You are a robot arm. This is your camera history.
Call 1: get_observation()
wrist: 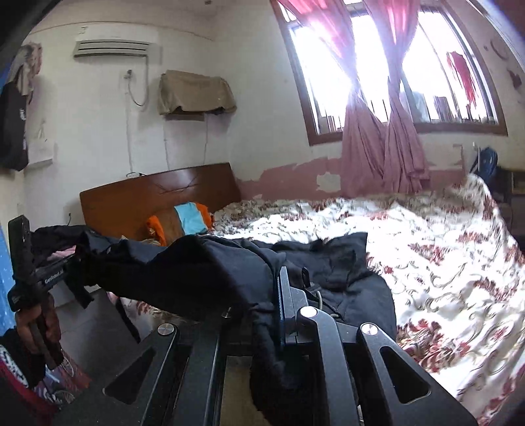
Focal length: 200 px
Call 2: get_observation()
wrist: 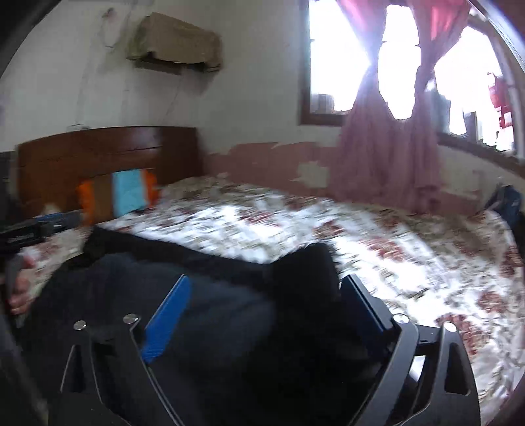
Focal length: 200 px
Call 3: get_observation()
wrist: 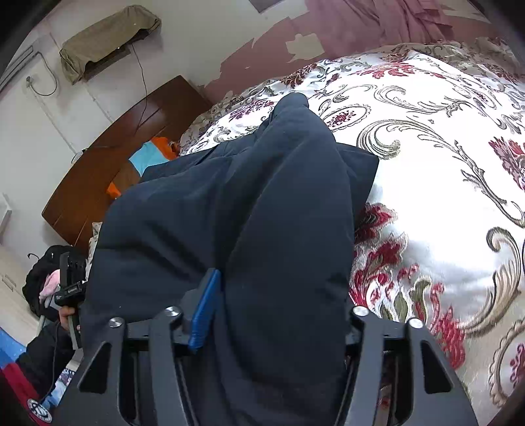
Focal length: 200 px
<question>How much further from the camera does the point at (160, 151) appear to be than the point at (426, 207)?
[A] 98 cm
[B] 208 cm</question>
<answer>A</answer>
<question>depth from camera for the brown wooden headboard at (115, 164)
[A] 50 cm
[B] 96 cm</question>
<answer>B</answer>
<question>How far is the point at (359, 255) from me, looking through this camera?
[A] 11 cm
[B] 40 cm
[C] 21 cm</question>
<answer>A</answer>
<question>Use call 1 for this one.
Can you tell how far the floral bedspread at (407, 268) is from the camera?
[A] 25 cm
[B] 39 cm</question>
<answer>B</answer>
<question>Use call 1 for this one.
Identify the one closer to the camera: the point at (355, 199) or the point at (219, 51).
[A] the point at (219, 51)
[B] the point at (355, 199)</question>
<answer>B</answer>
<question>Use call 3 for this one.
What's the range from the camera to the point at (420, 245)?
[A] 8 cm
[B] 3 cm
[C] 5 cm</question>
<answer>A</answer>
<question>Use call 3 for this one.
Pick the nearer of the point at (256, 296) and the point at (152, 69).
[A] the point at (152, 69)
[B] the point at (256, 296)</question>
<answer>B</answer>
